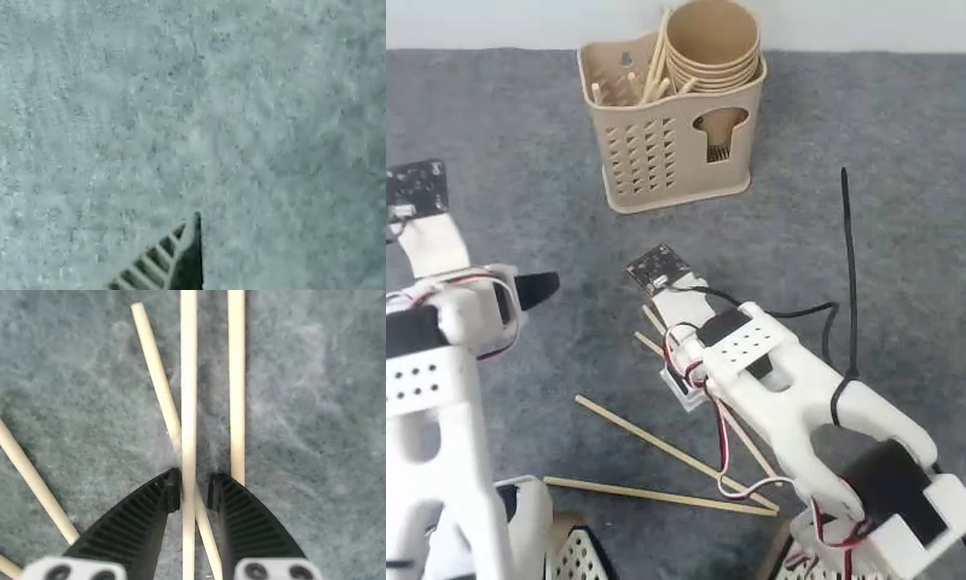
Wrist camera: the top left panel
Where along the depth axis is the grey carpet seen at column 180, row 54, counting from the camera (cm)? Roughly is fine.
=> Approx. 21 centimetres
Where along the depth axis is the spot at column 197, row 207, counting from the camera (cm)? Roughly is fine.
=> Approx. 21 centimetres
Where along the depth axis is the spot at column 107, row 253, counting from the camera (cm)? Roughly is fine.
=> Approx. 21 centimetres
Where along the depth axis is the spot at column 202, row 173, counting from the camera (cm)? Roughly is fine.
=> Approx. 21 centimetres
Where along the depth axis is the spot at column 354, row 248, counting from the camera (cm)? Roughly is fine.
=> Approx. 20 centimetres
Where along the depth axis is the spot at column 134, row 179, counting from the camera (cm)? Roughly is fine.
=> Approx. 21 centimetres
